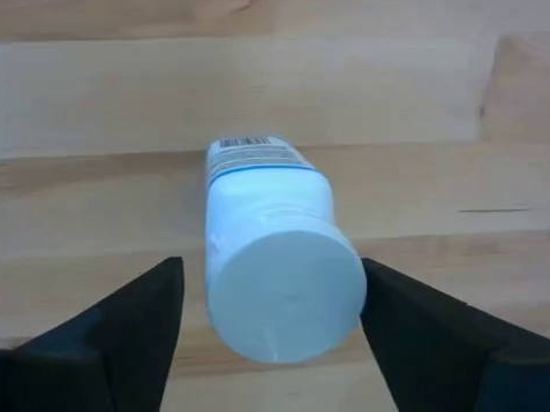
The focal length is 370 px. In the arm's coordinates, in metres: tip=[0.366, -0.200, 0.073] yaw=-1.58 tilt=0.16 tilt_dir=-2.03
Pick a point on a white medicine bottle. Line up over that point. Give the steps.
White medicine bottle: at (270, 246)
Going straight down, the gripper lands at: (270, 273)
Error right in the picture: about -0.005 m
Error up in the picture: about 0.021 m
Picture right, in the arm's axes = (cos(yaw), sin(yaw)) = (cos(-1.58), sin(-1.58)) = (-0.009, -1.000)
Picture up, in the arm's axes = (-sin(yaw), cos(yaw)) = (1.000, -0.009)
Move = error right * picture right + error up * picture up = -0.005 * (-0.009, -1.000) + 0.021 * (1.000, -0.009) = (0.021, 0.005) m
Goal = tip + move = (0.366, -0.200) + (0.021, 0.005) = (0.387, -0.195) m
Distance to move = sqrt(0.021^2 + 0.005^2) = 0.022 m
Lined up already (within 0.02 m)? 0.022 >= 0.02, so no
